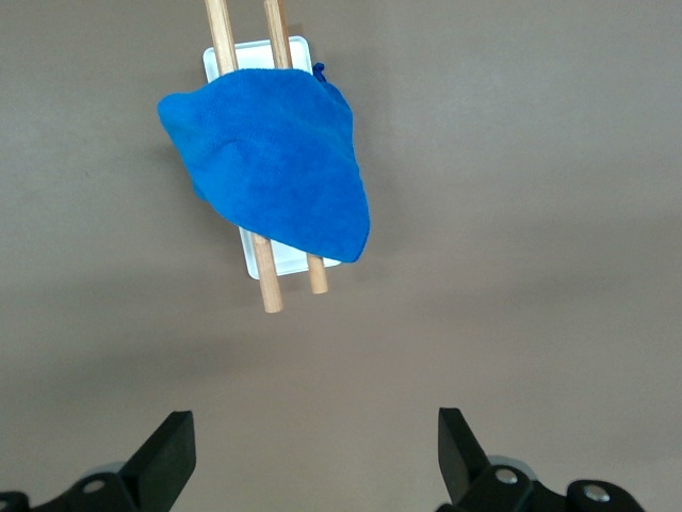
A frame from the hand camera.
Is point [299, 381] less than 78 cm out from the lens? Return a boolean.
true
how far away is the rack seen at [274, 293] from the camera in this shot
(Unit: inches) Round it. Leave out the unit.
13
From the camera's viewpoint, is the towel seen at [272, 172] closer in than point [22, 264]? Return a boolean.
true
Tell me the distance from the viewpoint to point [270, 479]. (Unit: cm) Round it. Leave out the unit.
51
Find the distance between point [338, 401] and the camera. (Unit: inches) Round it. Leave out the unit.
20
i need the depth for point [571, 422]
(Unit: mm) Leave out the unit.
553
